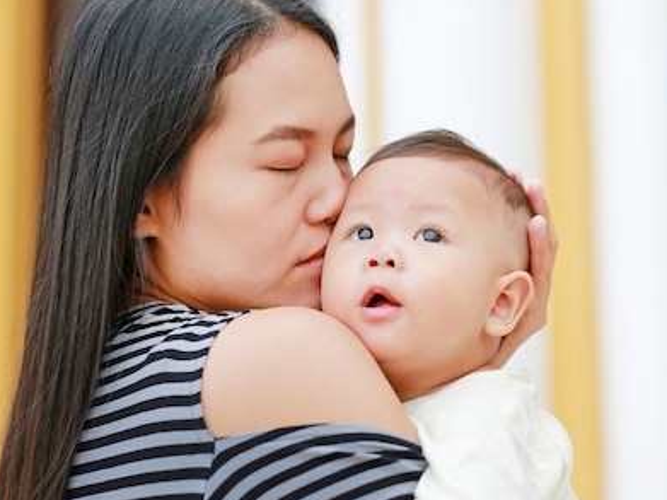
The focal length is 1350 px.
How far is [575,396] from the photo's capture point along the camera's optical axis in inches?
131

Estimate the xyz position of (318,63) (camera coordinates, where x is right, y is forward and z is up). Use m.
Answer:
(-0.02, 1.34, 0.18)

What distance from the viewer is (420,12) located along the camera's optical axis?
316 cm

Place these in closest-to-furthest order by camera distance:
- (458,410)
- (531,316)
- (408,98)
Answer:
1. (458,410)
2. (531,316)
3. (408,98)

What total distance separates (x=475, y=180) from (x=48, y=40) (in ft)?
12.4

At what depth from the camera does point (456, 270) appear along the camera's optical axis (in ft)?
4.17

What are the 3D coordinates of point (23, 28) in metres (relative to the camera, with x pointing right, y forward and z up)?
(-1.10, 4.81, 0.79)

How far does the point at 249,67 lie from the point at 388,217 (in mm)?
195

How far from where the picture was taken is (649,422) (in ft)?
9.98

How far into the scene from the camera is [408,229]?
51.2 inches

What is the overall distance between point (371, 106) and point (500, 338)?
2184 millimetres

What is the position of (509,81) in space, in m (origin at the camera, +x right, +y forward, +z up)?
(0.41, 3.17, 0.40)

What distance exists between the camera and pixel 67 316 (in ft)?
4.27

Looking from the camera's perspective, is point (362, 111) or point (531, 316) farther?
point (362, 111)

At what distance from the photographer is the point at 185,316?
1257mm

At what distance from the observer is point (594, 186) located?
327 centimetres

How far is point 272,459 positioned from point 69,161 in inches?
17.0

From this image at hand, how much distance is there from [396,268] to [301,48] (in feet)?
0.80

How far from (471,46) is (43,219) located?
1.87m

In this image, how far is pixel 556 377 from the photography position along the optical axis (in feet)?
11.1

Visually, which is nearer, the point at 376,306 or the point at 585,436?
the point at 376,306

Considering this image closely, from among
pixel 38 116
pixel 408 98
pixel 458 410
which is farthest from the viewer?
pixel 38 116

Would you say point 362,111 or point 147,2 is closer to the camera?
point 147,2
